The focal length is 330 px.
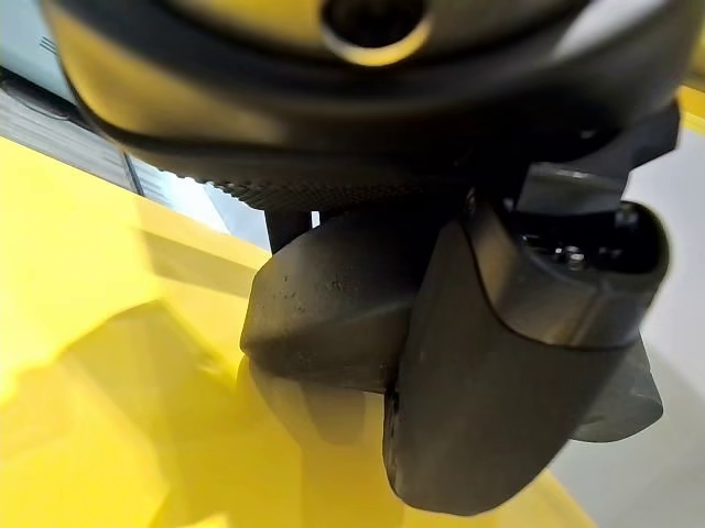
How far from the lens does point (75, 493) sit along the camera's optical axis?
7.4 cm

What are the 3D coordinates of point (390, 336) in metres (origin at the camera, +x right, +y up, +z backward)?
(0.006, -0.014, -0.080)

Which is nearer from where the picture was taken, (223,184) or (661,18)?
(661,18)

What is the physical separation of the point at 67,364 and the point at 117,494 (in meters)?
0.039

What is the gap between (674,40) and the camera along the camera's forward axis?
0.042 metres

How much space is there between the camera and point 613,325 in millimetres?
51

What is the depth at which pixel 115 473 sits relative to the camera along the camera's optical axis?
0.268ft

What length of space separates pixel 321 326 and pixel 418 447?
0.036 meters

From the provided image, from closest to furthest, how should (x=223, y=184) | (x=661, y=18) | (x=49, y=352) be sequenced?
(x=661, y=18) → (x=223, y=184) → (x=49, y=352)

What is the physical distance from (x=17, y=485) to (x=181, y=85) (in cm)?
8.8

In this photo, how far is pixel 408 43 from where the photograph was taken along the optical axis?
4.3 cm

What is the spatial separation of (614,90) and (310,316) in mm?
75

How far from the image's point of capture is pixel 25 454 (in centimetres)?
7.3

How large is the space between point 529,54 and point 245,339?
103 millimetres

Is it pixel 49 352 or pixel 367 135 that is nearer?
pixel 367 135

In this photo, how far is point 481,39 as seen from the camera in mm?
42

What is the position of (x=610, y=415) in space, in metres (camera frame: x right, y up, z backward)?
(0.064, -0.036, -0.087)

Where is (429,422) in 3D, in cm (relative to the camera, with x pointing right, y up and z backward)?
(1.3, -3.1, -7.2)

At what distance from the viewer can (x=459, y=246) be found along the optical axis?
0.059 metres

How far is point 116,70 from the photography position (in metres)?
0.044

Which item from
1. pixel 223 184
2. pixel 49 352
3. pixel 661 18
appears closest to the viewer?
pixel 661 18

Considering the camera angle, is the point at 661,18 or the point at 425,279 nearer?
the point at 661,18
